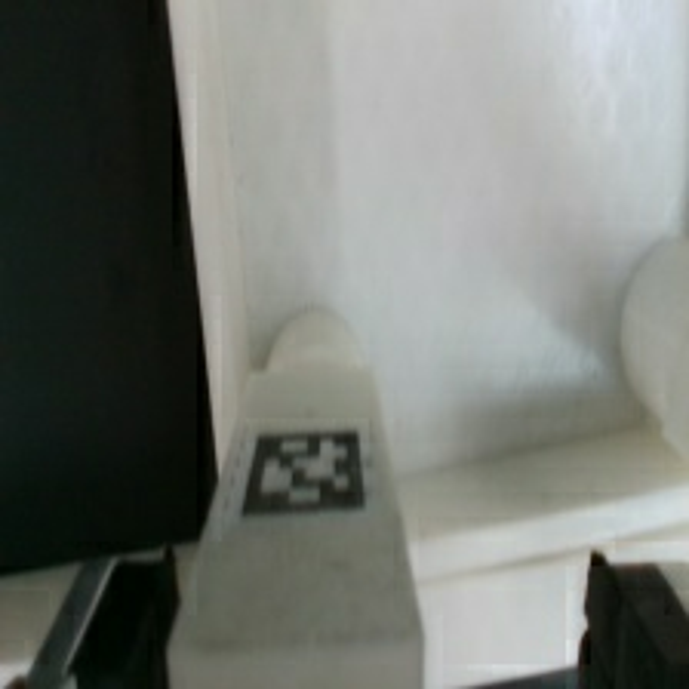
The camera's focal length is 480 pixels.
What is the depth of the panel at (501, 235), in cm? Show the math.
Actual span ≈ 13.1 cm
Edges: (244, 235), (662, 235)
Span in pixels = 662 − 244 = 418 px
Distance = focal length × actual span ÷ span in pixels = 480 × 13.1 ÷ 418 = 15.0 cm
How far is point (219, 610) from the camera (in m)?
0.066
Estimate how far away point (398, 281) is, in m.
0.151
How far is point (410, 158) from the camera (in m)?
0.146
